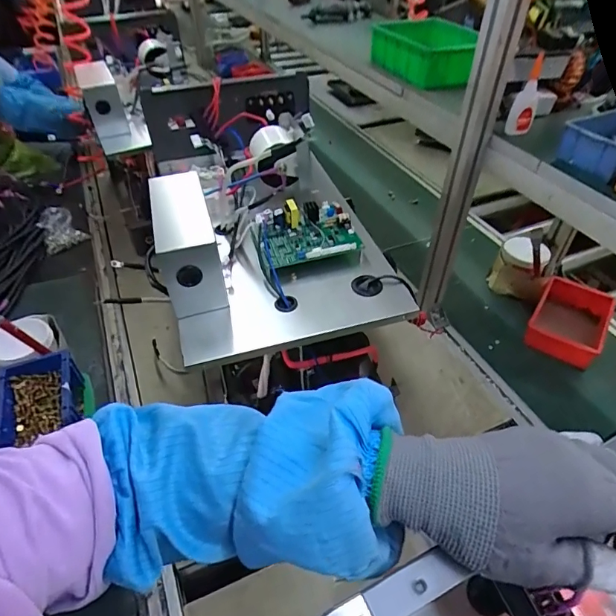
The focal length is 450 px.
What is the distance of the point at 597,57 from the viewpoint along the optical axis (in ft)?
2.439

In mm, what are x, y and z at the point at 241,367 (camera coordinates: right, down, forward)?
(-107, 95, 715)

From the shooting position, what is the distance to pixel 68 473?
25.3 centimetres

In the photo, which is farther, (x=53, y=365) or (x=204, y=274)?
(x=53, y=365)

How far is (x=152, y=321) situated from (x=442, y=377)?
629mm

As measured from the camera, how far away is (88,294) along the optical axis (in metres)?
1.052

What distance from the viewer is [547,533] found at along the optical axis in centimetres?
21.8

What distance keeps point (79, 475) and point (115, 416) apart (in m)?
0.044

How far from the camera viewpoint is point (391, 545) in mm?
263

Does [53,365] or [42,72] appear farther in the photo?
[42,72]

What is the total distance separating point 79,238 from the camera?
1177 millimetres

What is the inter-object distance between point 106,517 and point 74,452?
0.043 meters

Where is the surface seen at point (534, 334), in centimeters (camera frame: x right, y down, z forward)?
(46.8, 5.5, 92.3)

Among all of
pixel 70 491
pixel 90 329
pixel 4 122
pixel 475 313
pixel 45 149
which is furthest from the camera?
pixel 45 149

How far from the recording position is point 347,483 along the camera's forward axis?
0.220 m

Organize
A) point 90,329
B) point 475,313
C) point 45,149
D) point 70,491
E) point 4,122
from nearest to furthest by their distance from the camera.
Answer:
point 70,491 → point 90,329 → point 475,313 → point 4,122 → point 45,149

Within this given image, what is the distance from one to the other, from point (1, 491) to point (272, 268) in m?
0.441

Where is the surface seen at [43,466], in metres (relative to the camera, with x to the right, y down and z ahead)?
(-0.147, 0.089, 0.249)

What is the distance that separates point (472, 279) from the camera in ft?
3.606

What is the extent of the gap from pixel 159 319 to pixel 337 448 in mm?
819

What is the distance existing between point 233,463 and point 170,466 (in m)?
0.040

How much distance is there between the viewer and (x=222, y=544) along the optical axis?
27.9cm

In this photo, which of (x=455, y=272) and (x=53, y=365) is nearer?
(x=53, y=365)
